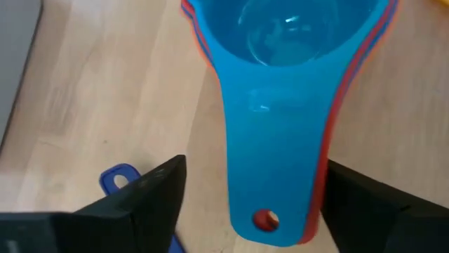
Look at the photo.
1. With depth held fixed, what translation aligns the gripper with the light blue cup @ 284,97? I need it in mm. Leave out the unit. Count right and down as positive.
[10, -39]
